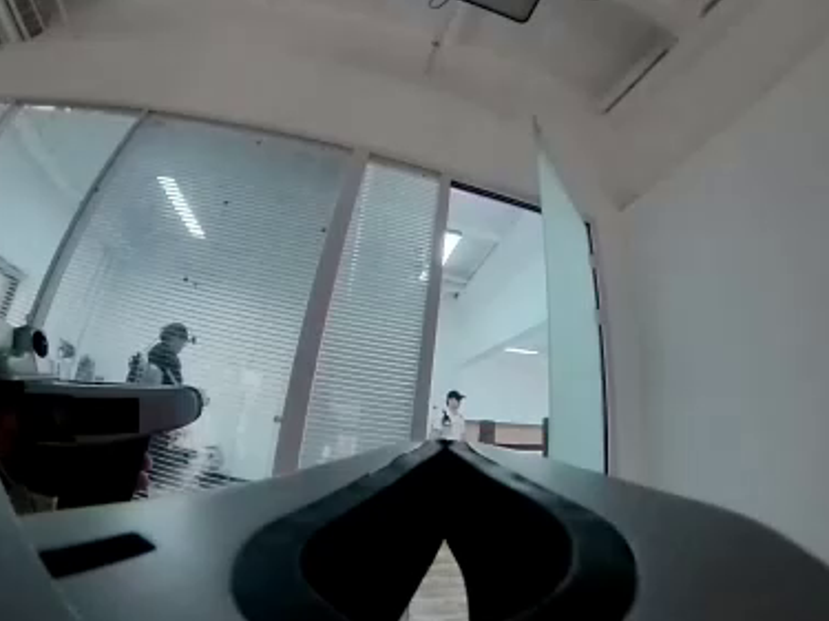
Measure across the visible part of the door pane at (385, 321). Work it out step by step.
Actual size ~ 37.6 cm
Edge pixels: (329, 311), (422, 329)
Apparent size = sqrt((422 - 329)**2 + (329 - 311)**2) = 95 px
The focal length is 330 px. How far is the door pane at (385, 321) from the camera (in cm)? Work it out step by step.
Distance = focal length * actual size / apparent size = 330 * 37.6 / 95 = 130.6 cm
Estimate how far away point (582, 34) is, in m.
2.045
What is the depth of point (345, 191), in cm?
145.6
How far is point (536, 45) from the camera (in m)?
2.179
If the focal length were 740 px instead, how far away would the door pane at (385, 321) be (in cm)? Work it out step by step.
Distance = focal length * actual size / apparent size = 740 * 37.6 / 95 = 292.9 cm
